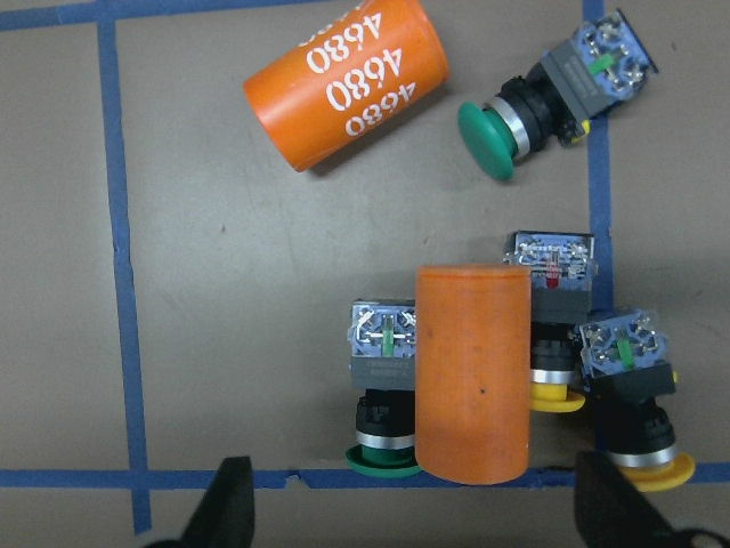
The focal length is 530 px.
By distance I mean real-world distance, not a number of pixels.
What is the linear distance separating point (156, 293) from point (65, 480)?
0.114 meters

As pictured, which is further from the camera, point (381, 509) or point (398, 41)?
point (381, 509)

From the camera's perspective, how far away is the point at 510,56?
0.253 meters

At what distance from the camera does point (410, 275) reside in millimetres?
263

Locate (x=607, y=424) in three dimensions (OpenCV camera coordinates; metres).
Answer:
(0.108, 0.067, 0.238)

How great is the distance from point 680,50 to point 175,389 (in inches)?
11.73

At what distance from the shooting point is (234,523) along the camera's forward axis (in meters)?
0.127

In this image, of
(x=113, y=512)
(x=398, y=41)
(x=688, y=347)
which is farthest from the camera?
(x=113, y=512)

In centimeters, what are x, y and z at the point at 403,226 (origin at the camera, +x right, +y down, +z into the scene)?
(1.7, -2.4, 26.2)

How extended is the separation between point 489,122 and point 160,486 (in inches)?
9.65

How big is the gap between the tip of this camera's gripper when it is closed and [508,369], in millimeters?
58

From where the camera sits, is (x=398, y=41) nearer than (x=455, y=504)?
Yes

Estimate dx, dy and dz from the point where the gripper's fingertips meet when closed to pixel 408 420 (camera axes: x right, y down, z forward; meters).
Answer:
(0.006, 0.008, 0.078)

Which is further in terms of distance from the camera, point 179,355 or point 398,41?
point 179,355

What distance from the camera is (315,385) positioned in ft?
0.886

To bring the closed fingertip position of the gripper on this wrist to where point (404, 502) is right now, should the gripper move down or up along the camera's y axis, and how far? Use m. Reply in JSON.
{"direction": "down", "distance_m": 0.058}

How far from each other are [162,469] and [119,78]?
0.668 ft

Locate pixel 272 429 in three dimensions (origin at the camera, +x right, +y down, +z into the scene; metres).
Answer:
(-0.050, 0.079, 0.273)

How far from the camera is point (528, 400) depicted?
0.673ft

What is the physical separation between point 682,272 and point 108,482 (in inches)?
12.23

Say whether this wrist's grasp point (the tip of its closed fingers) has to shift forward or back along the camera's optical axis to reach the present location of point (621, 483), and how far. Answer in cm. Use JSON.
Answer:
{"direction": "back", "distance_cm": 3.6}

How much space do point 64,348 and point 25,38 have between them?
16.2cm

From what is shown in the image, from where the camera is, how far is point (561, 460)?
26.2cm

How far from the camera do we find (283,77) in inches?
8.57

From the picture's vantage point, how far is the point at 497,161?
8.88 inches

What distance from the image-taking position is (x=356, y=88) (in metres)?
0.216

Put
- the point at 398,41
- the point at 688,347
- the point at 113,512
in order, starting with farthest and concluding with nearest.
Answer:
the point at 113,512 → the point at 688,347 → the point at 398,41
